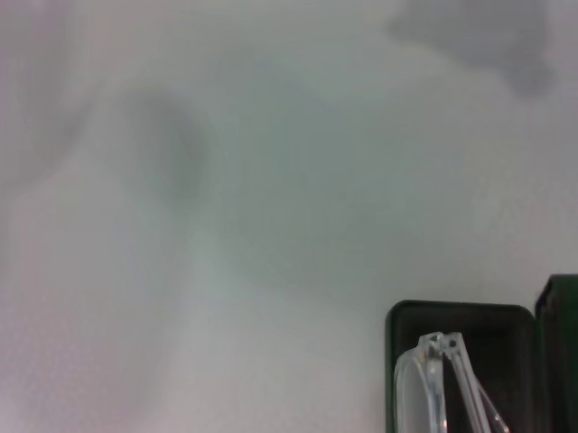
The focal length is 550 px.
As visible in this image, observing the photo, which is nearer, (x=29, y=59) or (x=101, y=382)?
(x=101, y=382)

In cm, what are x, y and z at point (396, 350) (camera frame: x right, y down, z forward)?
(4.5, 5.9, 24.4)

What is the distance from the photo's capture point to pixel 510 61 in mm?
305

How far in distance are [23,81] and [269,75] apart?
0.427ft

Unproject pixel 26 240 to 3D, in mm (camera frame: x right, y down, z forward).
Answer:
(-128, 10, 264)

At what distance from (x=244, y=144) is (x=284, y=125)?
2.4cm

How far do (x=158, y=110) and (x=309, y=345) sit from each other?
0.14 meters

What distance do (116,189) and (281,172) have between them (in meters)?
0.08

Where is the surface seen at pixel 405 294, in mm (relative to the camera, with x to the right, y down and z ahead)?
(52, 36, 261)

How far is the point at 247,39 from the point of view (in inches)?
12.00

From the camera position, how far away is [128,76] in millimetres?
295

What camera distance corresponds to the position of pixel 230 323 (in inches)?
10.00

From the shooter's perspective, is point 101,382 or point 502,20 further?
point 502,20

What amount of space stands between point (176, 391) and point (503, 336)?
0.15 metres

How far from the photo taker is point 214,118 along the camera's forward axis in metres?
0.29

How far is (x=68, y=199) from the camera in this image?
0.27 m

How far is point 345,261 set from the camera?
265mm

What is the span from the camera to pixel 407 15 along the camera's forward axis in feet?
1.03

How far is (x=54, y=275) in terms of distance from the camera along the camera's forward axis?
0.848 feet

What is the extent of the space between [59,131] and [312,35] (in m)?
0.14
